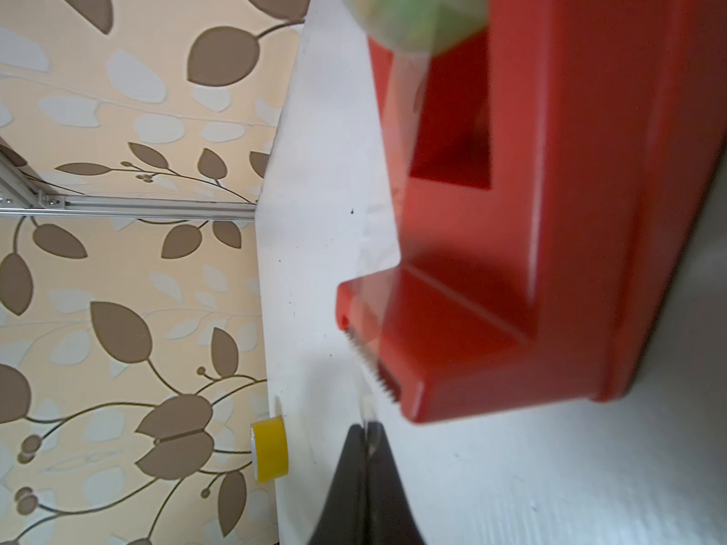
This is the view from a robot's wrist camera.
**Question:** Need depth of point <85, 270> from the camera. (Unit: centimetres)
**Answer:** Maybe 64.9 centimetres.

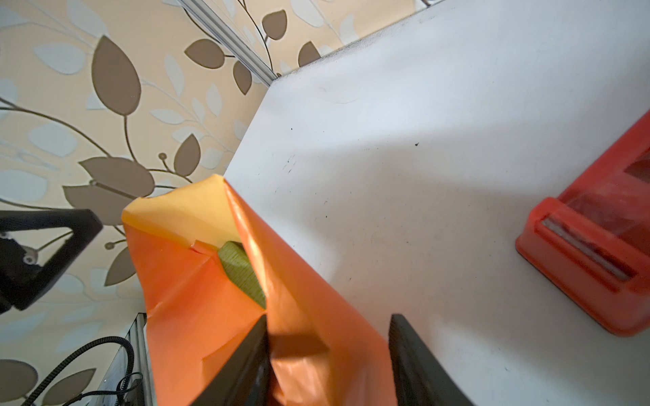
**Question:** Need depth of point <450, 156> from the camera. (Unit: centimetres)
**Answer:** Maybe 22.0 centimetres.

